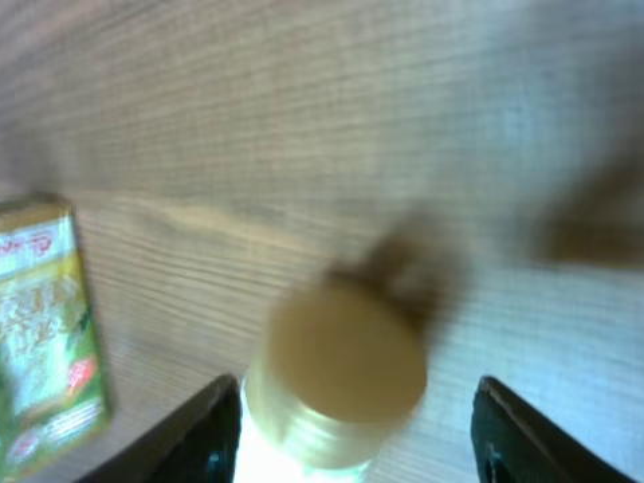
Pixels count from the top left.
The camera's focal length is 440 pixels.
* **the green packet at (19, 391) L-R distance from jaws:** 16.2cm left
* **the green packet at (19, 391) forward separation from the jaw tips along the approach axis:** 8.6cm
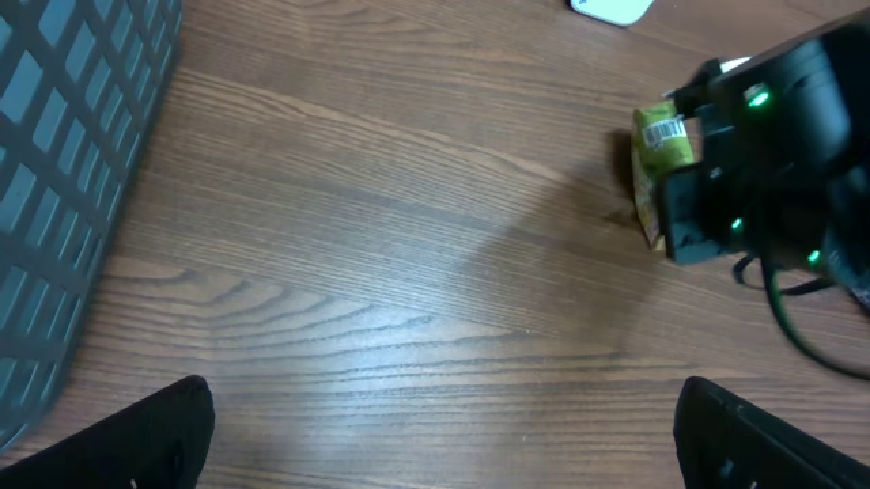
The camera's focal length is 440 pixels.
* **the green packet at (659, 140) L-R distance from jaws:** 20.0cm right
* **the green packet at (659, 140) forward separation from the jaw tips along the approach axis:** 32.4cm
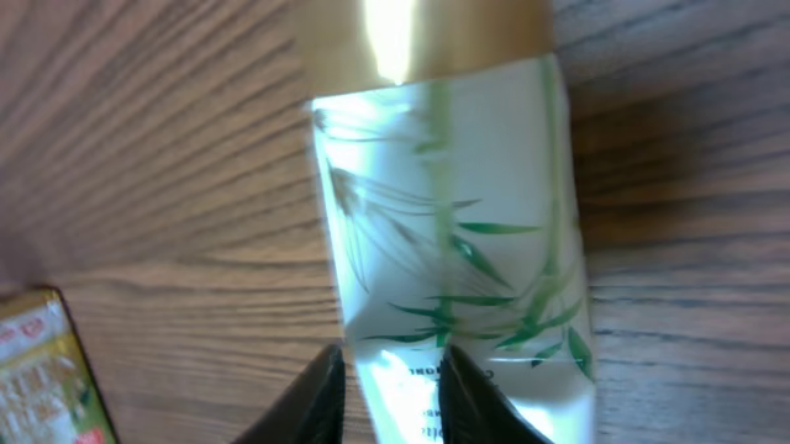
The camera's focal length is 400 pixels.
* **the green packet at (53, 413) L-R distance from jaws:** 18.2cm left
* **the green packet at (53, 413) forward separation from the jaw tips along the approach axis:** 7.7cm
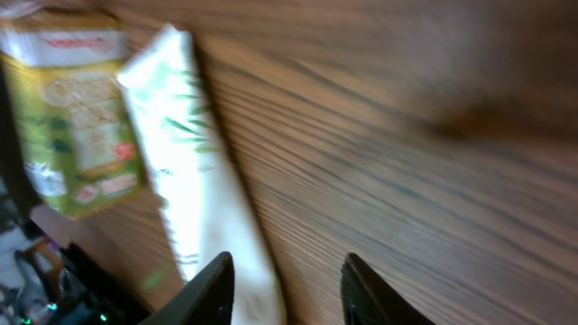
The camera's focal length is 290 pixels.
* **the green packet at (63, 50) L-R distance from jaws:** 12.3cm left
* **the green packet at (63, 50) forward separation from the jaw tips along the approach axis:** 9.8cm
